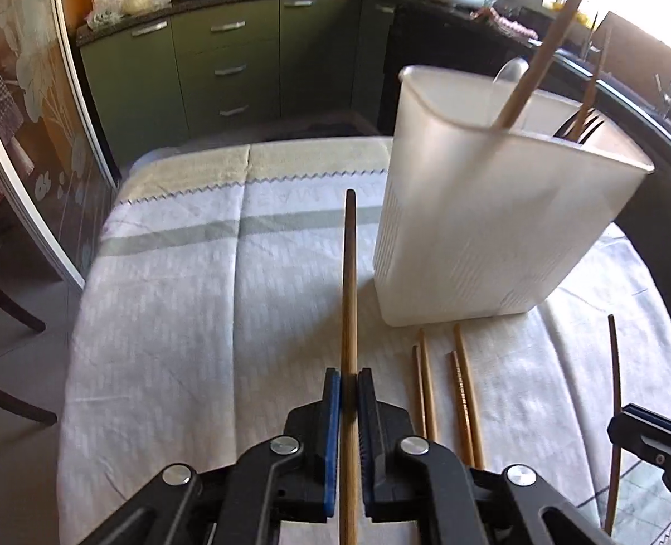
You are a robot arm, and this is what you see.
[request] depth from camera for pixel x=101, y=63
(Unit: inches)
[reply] 38.0 in
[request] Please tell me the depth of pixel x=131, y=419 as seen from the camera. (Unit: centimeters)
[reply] 18.3 cm
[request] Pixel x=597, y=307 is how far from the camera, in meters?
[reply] 0.255 m
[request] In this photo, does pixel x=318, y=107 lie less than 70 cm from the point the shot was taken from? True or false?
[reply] false
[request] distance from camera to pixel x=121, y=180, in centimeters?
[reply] 144.1 cm
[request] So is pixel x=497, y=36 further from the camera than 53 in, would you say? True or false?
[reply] false
